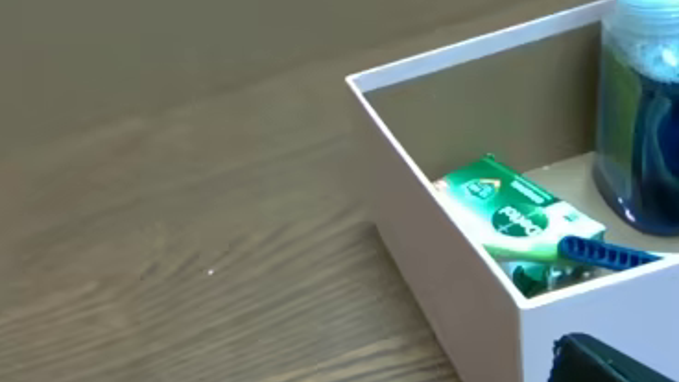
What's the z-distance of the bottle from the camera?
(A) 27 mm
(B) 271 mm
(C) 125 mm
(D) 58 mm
B
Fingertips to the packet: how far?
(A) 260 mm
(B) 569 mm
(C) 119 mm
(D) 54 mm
A
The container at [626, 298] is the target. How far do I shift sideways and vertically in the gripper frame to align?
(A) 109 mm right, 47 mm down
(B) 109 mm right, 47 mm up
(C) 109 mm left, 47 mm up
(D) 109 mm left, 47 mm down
A
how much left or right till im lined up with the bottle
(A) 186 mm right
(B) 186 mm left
A
